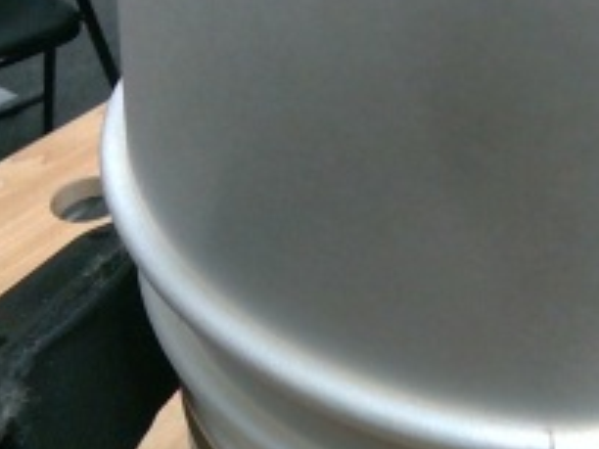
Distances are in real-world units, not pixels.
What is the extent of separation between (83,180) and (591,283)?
0.484m

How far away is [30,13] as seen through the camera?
1114 mm

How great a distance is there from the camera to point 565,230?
0.122 feet

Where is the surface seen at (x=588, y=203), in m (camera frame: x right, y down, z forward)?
(0.017, -0.001, 0.036)

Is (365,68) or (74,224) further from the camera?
(74,224)

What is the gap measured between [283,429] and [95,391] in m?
0.030

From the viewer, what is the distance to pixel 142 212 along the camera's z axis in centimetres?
5.8

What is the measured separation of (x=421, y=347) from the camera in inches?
1.78

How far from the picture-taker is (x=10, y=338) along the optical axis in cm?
7.1

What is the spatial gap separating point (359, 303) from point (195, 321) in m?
0.015

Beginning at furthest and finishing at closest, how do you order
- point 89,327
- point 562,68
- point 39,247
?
point 39,247, point 89,327, point 562,68

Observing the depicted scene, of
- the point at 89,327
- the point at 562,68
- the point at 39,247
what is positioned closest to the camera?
the point at 562,68

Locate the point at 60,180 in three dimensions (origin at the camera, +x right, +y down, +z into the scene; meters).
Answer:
(-0.169, -0.032, 0.491)

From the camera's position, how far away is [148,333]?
85 millimetres

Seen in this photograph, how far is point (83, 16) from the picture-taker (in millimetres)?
1254

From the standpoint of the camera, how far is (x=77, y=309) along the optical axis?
76mm

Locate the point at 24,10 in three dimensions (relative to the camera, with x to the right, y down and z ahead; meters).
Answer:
(-0.442, -0.352, 1.126)

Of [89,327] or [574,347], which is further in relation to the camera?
[89,327]

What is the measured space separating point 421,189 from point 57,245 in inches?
17.01

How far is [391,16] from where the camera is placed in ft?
0.113

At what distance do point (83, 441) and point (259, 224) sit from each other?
44mm

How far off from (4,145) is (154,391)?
1651 millimetres
